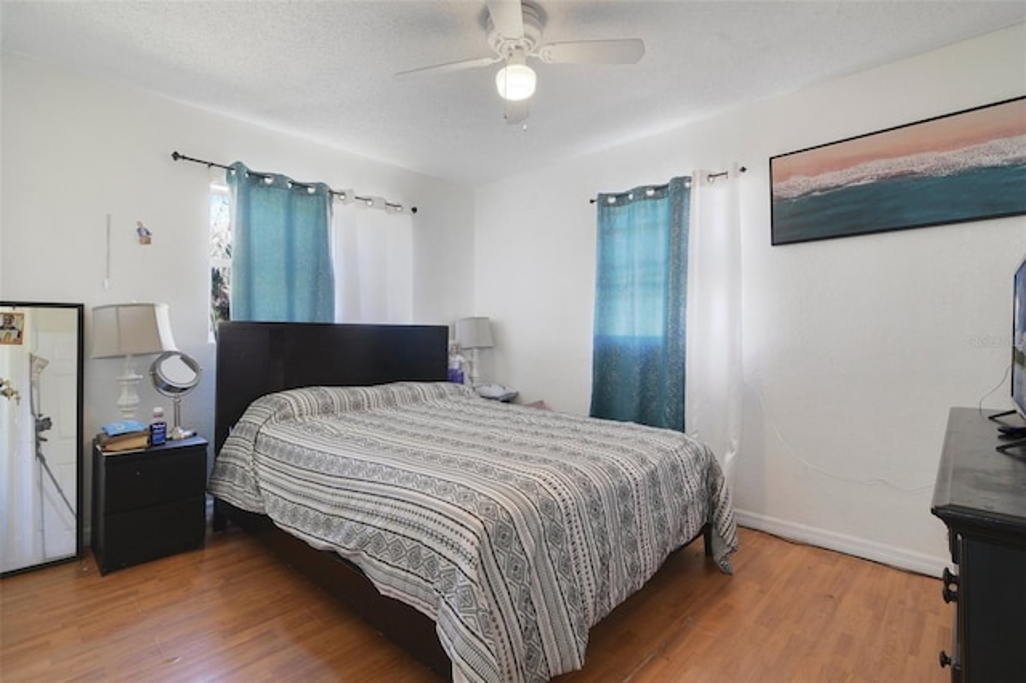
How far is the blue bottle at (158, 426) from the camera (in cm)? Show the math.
Edges: (158, 406), (158, 445)
Actual size ≈ 20.9 cm
Size in pixels = 445 − 406 = 39 px
Focal length ≈ 470 px
Distance from the camera = focal length × actual size ÷ size in pixels = 470 × 20.9 ÷ 39 = 251.9 cm
